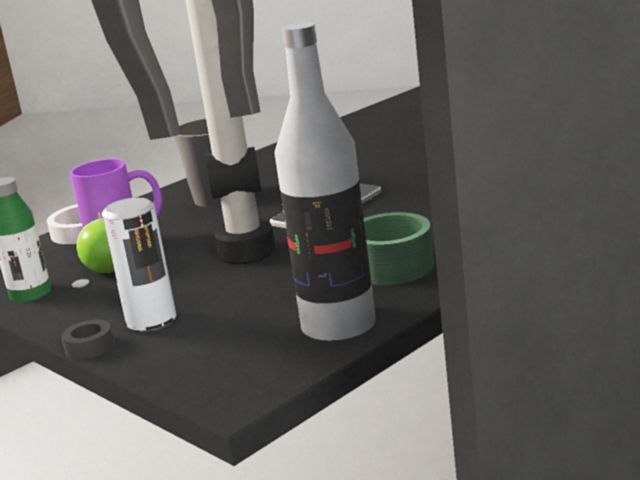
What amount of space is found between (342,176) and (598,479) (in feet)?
1.176

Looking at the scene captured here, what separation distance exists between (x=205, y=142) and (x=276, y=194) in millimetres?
129

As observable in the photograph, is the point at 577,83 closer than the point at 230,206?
Yes

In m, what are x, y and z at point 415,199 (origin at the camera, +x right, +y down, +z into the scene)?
(0.125, -0.053, 1.343)

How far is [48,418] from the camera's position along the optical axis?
2280mm

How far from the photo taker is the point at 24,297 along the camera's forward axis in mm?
1192

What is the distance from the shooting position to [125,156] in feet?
13.678

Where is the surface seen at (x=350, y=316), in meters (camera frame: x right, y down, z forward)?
(0.030, 0.074, 0.999)

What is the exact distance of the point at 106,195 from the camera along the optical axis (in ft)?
4.140

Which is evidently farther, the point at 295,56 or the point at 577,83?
the point at 295,56

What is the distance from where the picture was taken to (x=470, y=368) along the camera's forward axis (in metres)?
0.609

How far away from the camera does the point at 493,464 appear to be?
0.645 meters

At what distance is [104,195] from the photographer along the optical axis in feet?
4.138

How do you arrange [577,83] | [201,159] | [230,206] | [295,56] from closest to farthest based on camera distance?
[577,83]
[295,56]
[230,206]
[201,159]

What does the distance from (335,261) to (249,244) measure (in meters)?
0.247

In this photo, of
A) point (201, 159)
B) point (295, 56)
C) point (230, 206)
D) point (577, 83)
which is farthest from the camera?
point (201, 159)

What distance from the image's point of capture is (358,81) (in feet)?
15.381

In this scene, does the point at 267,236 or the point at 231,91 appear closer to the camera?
the point at 231,91

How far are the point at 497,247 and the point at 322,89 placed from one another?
383mm

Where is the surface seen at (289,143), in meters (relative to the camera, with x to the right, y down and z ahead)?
(-0.028, -0.089, 0.946)

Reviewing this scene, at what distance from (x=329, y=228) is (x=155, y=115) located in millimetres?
362

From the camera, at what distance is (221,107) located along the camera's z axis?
1153mm

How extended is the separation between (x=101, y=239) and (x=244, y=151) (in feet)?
0.652
